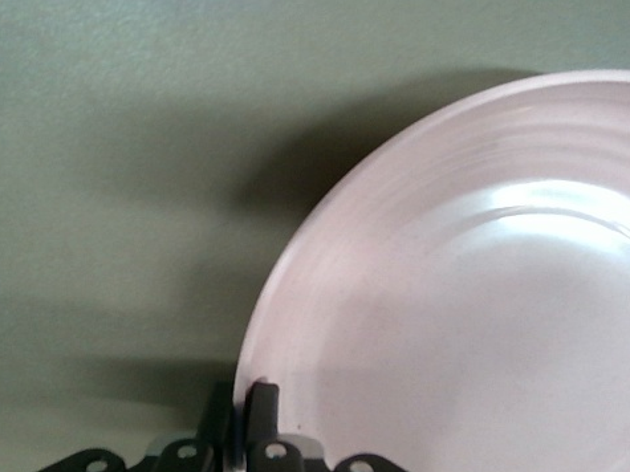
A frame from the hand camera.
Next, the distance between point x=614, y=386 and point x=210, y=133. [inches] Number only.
6.6
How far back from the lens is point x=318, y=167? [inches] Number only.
6.1
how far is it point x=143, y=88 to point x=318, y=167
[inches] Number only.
2.2
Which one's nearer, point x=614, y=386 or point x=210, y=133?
point x=210, y=133
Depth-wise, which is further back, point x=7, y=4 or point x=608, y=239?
point x=608, y=239
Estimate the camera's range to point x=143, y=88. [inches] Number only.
5.5
